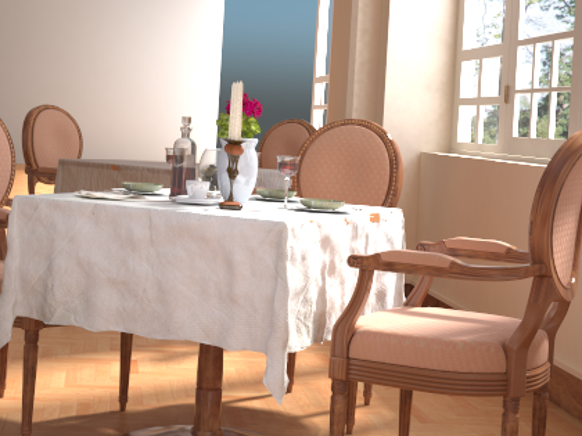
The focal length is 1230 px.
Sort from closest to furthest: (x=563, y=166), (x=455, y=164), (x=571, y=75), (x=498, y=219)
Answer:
(x=563, y=166), (x=571, y=75), (x=498, y=219), (x=455, y=164)

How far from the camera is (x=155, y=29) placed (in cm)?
2031

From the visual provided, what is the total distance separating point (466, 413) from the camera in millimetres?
4042

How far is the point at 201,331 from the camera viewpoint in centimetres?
290

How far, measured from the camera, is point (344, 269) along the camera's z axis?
3124 millimetres

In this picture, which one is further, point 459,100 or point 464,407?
point 459,100

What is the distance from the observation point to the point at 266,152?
6567 mm

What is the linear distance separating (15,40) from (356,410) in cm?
1706

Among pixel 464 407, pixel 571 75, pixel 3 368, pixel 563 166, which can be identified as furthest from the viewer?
pixel 571 75

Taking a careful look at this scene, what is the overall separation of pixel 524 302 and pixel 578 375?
614 mm

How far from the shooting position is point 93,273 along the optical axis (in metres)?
3.02

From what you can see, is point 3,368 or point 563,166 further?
point 3,368

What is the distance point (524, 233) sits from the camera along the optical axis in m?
4.61

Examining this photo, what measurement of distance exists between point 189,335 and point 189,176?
0.51m

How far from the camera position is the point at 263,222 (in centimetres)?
282

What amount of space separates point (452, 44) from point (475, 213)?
1266mm

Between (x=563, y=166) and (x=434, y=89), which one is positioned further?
(x=434, y=89)

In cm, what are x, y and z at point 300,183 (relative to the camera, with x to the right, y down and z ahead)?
(3, -12, 416)

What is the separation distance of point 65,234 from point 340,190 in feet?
4.20

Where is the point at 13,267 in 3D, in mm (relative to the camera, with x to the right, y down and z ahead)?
(-704, 125, 3120)

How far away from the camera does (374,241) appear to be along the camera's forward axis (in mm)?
3320

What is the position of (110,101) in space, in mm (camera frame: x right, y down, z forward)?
(-3008, -1935, 20296)

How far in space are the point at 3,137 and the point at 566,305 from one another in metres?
1.79
